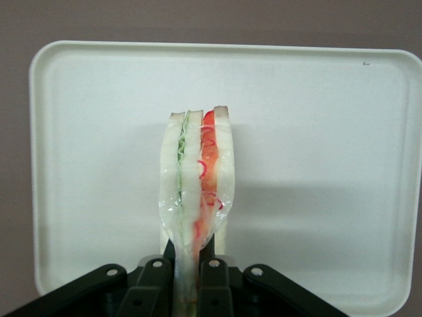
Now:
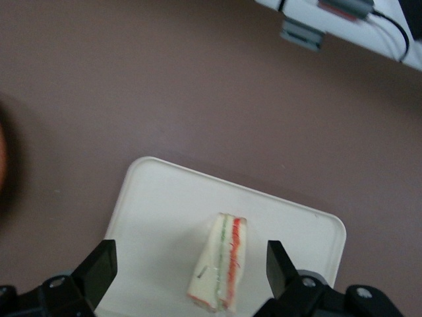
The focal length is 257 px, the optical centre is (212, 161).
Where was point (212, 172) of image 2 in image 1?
[166, 38]
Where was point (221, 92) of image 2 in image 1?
out of view
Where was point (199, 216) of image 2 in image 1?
[165, 116]
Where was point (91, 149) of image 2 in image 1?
out of view
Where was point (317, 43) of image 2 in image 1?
out of view
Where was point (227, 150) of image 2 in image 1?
out of view
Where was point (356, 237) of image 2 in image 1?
out of view
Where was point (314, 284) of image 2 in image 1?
on the gripper
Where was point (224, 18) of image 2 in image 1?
out of view
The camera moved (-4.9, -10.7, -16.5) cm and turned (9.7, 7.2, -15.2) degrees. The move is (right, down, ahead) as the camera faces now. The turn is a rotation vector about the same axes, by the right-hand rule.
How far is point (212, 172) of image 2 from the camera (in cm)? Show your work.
Match in image 1: (166, 38)
Lens distortion: small
Without the rotation = (166, 38) rotated by (-9.7, -7.2, 15.2) degrees = (164, 74)
Parallax in y = 74 - 172 = -98 px
Pixels from centre = 74 - 161 = -87 px
Depth = (focal length × move down - pixels from centre × move ahead) / parallax = (257 × (-10.7) - (-87) × (-16.5)) / (-98) = (-2749.9 - 1435.5) / (-98) = -4185.4 / (-98) = 42.7 cm
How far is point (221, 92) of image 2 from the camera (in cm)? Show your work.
Match in image 1: out of view, so can't triangulate
Estimated depth ≈ 43.6 cm
